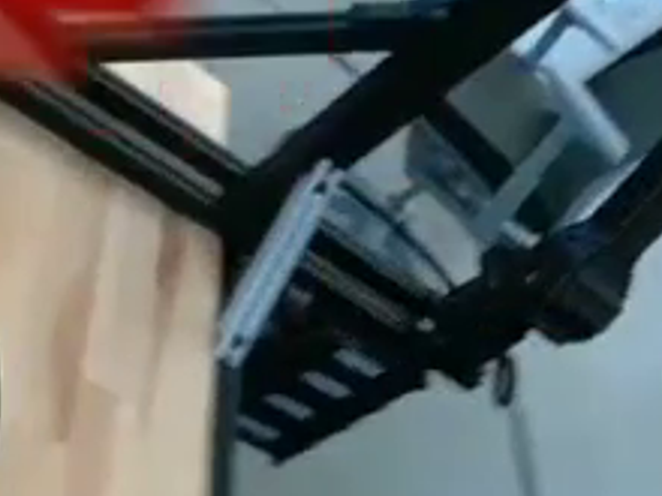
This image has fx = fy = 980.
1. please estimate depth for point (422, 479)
Approx. 228.6 cm.
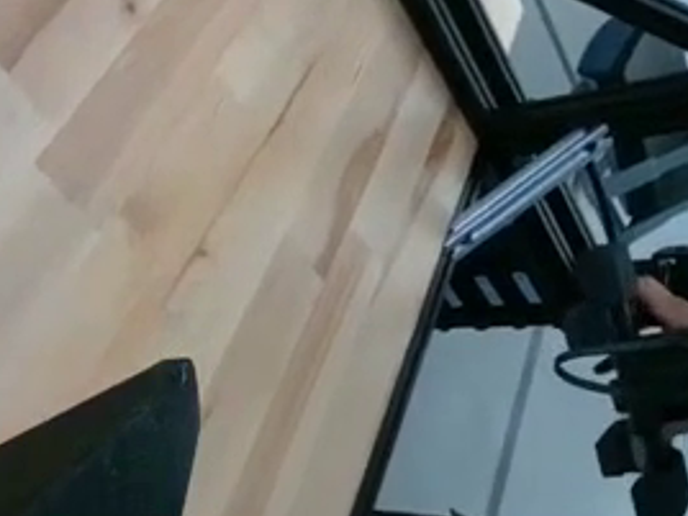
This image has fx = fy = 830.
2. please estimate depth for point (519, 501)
Approx. 252.8 cm.
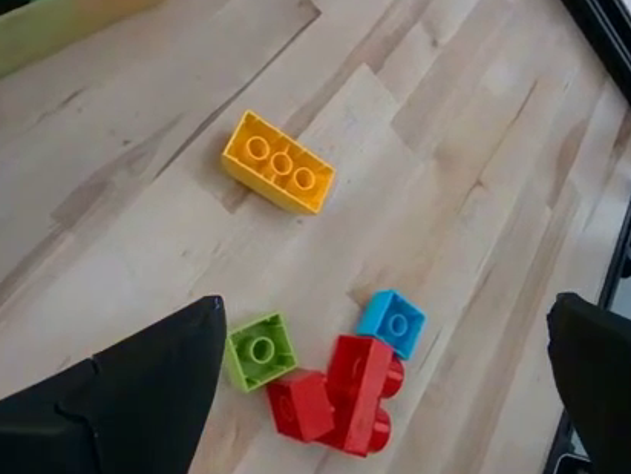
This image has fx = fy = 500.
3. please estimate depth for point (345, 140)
Approx. 33.4 cm.
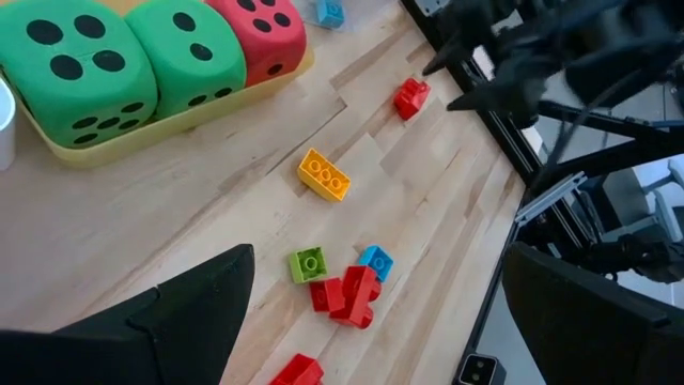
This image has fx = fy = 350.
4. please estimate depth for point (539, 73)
Approx. 35.8 cm.
